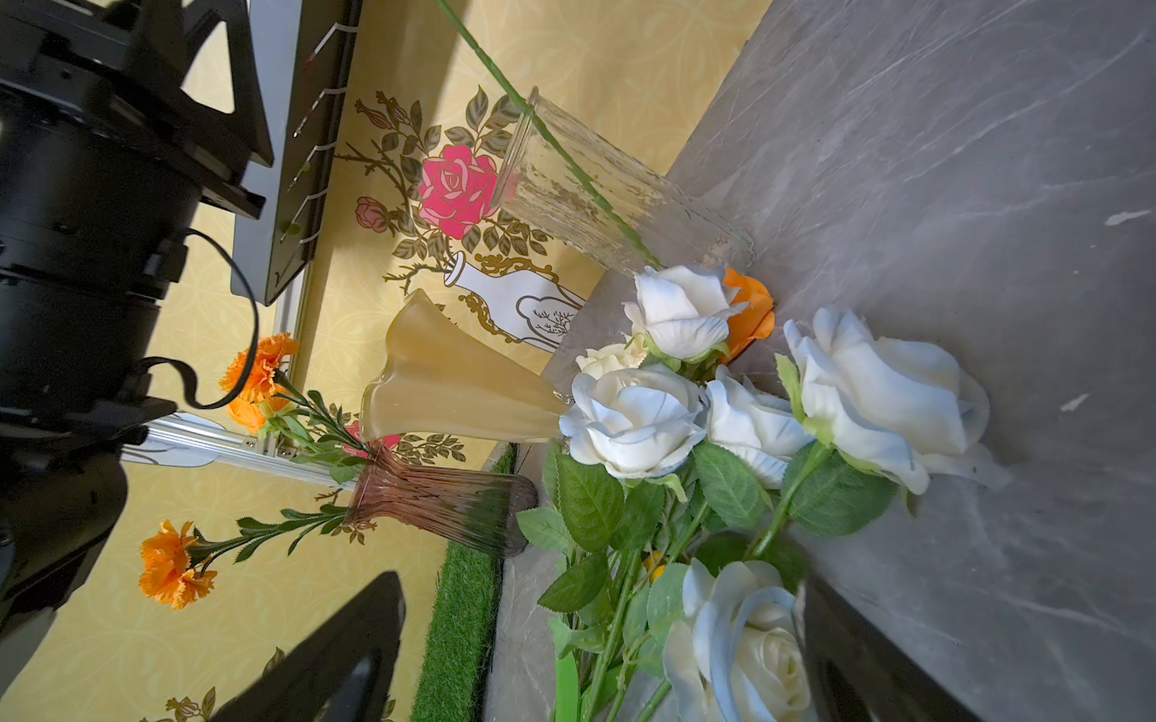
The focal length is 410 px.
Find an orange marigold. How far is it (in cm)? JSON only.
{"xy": [174, 585], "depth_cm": 38.2}
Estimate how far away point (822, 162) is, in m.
0.30
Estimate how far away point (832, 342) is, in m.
0.17
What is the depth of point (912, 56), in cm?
26.4
